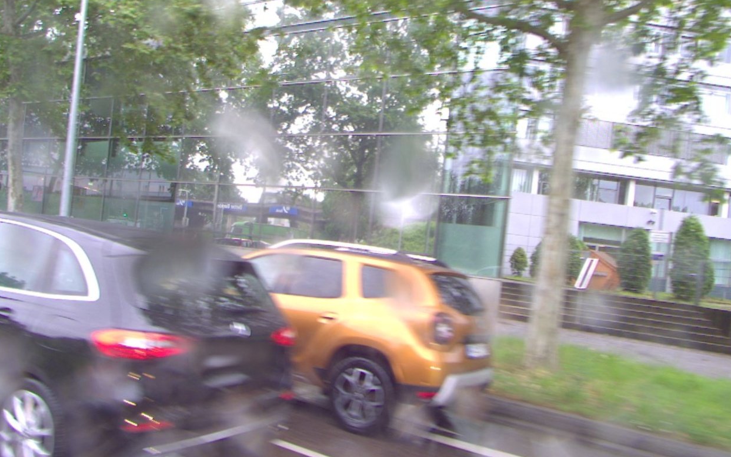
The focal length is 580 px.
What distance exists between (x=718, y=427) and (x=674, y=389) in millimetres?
2572

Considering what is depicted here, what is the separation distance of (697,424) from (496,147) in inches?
253

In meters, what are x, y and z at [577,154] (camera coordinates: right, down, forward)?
(3.11, -1.03, 8.64)

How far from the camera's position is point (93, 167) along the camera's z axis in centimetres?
3869

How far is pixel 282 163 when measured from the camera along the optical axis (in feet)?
114

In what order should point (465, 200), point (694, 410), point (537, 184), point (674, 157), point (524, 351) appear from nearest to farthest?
point (694, 410) < point (524, 351) < point (674, 157) < point (465, 200) < point (537, 184)

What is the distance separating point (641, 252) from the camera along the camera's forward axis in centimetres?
2205

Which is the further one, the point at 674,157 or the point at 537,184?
the point at 537,184

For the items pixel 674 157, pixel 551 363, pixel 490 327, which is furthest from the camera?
pixel 674 157

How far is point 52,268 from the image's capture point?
351 centimetres

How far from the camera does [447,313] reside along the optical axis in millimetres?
5077

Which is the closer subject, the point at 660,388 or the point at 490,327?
the point at 490,327

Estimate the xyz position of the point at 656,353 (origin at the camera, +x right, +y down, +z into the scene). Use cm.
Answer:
(660, 274, 1316)

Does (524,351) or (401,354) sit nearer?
(401,354)

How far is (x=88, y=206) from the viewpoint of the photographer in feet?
149

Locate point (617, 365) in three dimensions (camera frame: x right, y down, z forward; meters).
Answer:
(4.26, 2.23, 9.75)

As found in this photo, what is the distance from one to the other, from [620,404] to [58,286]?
6.46 metres

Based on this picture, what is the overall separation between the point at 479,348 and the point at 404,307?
904mm

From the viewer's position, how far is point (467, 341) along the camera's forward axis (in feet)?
17.4

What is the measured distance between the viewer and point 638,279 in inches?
863

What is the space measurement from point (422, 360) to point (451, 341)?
1.16ft

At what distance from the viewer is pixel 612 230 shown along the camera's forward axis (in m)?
37.9

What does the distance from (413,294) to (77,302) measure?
9.69 ft
